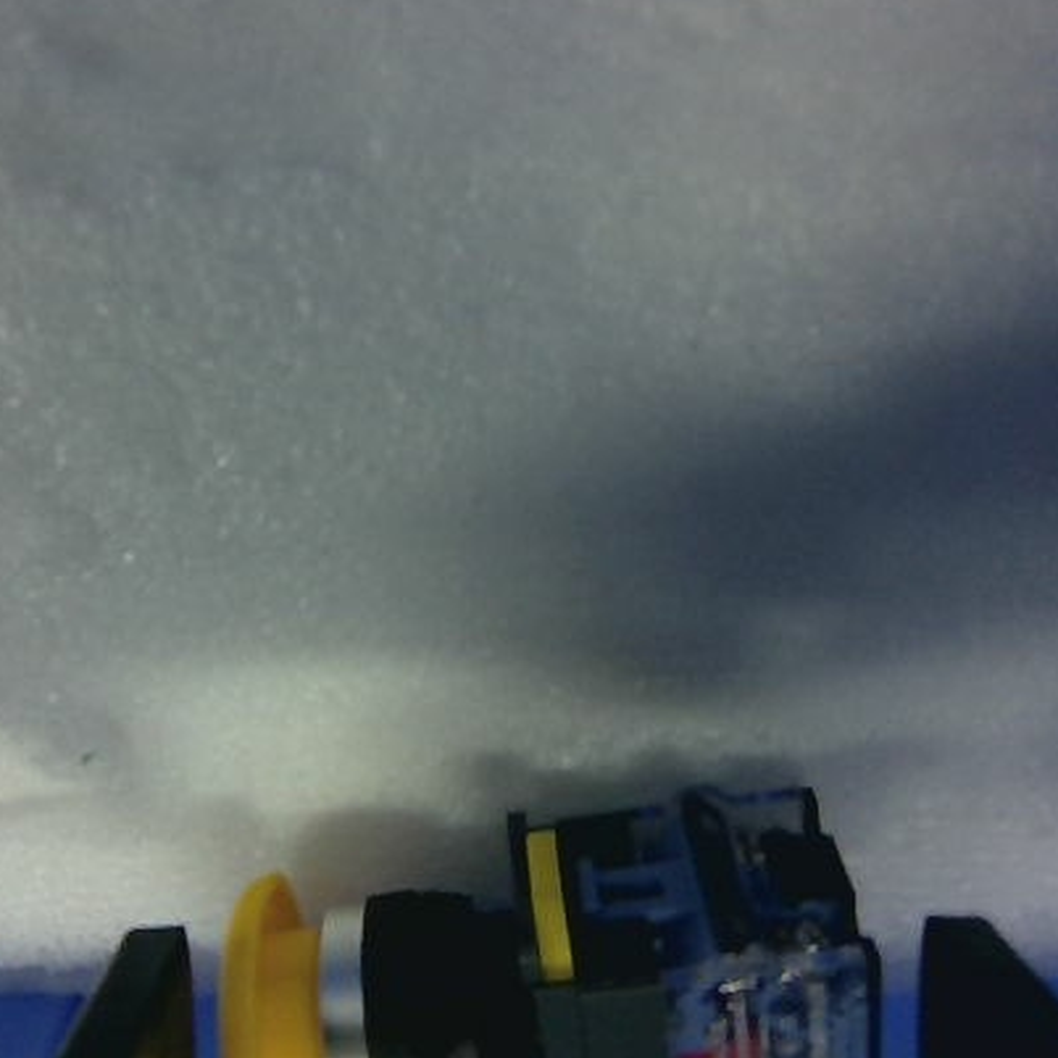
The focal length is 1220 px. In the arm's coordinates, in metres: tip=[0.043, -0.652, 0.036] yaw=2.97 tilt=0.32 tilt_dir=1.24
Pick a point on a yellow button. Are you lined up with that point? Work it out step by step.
Yellow button: pixel (548, 988)
Where the gripper would land: (546, 955)
Gap right in the image ≈ -0.001 m
Gap up in the image ≈ 0.010 m, ignoring height (the point only appears below the landing spot because of the viewpoint)
Image right, in the arm's axes = (cos(yaw), sin(yaw)) = (cos(2.97), sin(2.97)) = (-0.985, 0.171)
Image up, in the arm's axes = (-sin(yaw), cos(yaw)) = (-0.171, -0.985)
Move = gap right · image right + gap up · image up = -0.001 · (-0.985, 0.171) + 0.010 · (-0.171, -0.985) = (-0.001, -0.010) m
New position = tip + move = (0.043, -0.652) + (-0.001, -0.010) = (0.042, -0.662) m
Distance to move = √((-0.001)² + (-0.010)²) = 0.010 m
Lined up (within 0.02 m)? 0.010 < 0.02, so yes
